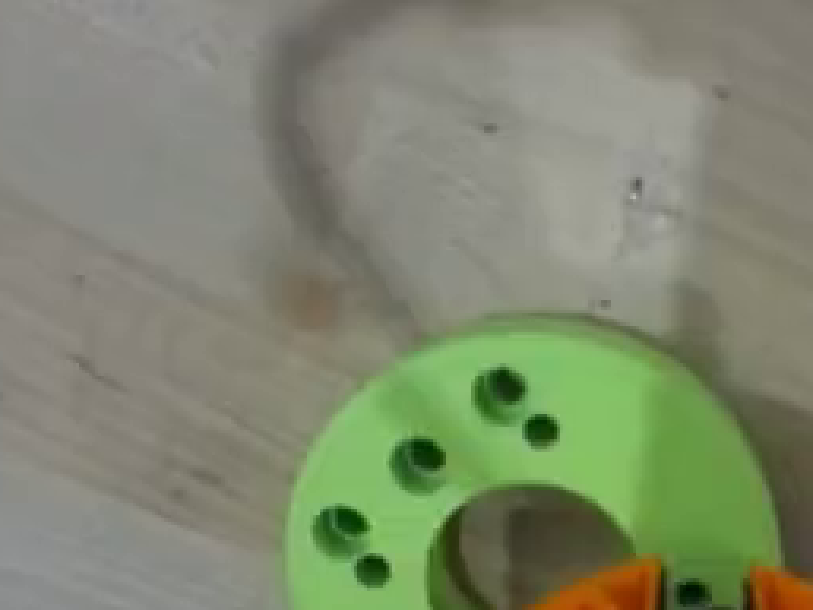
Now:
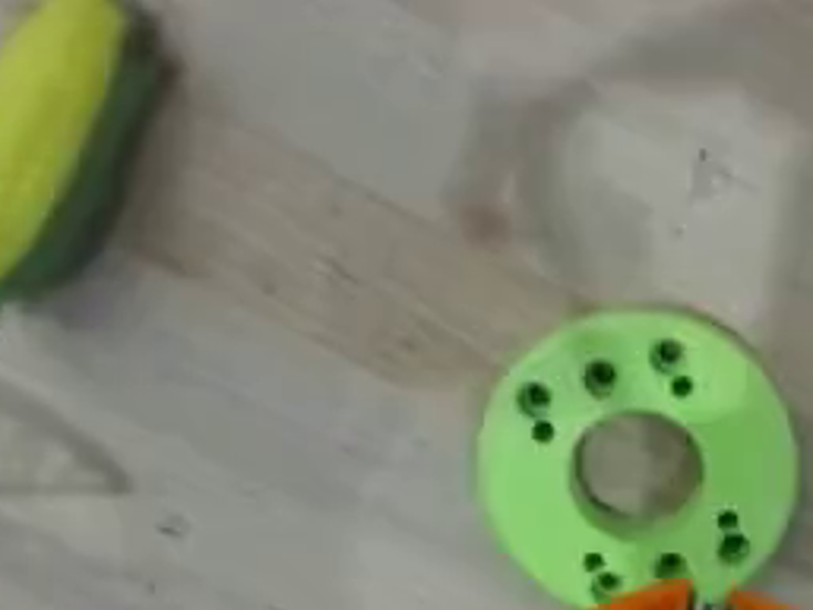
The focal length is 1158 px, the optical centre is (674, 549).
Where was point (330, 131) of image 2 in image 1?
[51, 158]
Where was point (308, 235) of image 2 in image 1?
[36, 317]
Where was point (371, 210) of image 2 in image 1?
[129, 277]
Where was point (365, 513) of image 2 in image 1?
out of view
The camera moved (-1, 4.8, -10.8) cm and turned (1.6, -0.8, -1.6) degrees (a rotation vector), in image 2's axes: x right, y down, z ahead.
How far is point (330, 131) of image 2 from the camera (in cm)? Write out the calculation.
Match in image 1: (51, 158)
Lens distortion: small
Corrected for the turn = (51, 158) rotated by (-1.6, 0.8, 1.6) degrees = (88, 180)
Parallax in x = 88 - 330 = -242 px
Pixels from centre = 88 - 674 = -586 px
Depth = (focal length * move right - pixels from centre * move ahead) / parallax = (1158 * (-1) - (-586) * (-10.8)) / (-242) = (-1158 - 6328.8) / (-242) = -7486.8 / (-242) = 30.9 cm
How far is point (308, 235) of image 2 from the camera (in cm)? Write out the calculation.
Match in image 1: (36, 317)
Lens distortion: small
Corrected for the turn = (36, 317) rotated by (-1.6, 0.8, 1.6) degrees = (66, 335)
Parallax in x = 66 - 308 = -242 px
Pixels from centre = 66 - 674 = -608 px
Depth = (focal length * move right - pixels from centre * move ahead) / parallax = (1158 * (-1) - (-608) * (-10.8)) / (-242) = (-1158 - 6566.4) / (-242) = -7724.4 / (-242) = 31.9 cm
